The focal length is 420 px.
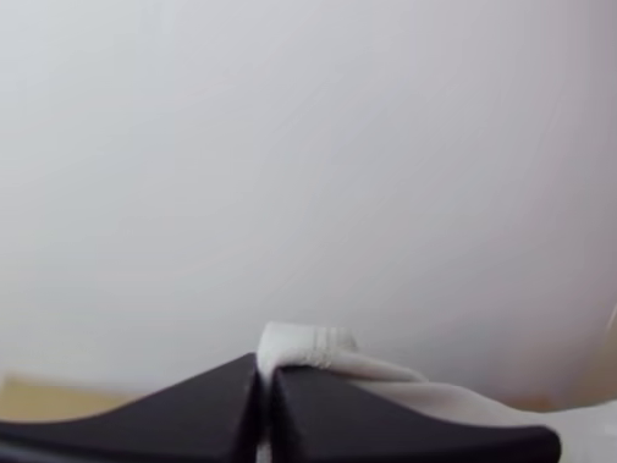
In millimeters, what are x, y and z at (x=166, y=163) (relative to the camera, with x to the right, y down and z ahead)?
(-181, -90, 519)

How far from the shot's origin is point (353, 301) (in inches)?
26.96

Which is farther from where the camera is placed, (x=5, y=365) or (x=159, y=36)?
(x=5, y=365)

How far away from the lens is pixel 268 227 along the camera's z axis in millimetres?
594

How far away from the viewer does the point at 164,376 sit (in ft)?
2.091

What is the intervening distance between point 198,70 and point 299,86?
5.22 inches

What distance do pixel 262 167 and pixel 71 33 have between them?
1.020ft

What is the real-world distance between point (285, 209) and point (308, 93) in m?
0.164

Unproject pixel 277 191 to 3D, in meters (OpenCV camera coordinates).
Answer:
(-0.041, -0.055, 0.578)

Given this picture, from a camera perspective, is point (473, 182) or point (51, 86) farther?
point (473, 182)

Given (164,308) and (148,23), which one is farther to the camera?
(164,308)

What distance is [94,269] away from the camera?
539 mm

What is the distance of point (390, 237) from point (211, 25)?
40.7cm

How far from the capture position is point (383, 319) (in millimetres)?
716

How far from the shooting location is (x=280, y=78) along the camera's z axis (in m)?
0.522

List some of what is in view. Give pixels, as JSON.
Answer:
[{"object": "t-shirt", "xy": [308, 346]}]

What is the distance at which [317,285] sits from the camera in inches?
25.77

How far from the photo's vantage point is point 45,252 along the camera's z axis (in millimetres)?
508
